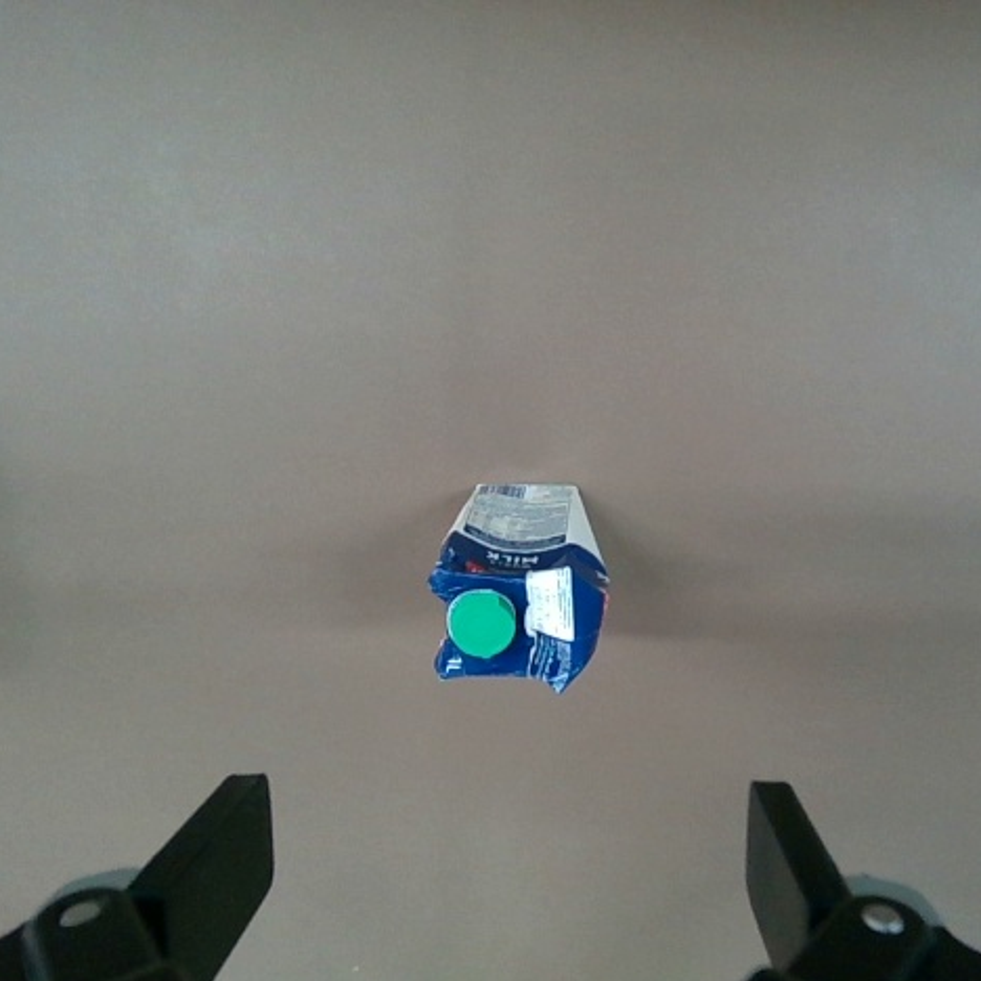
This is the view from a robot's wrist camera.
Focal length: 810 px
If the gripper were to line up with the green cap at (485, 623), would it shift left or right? left
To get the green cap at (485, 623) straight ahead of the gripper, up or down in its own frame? down
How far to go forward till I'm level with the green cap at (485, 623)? 22.3 centimeters
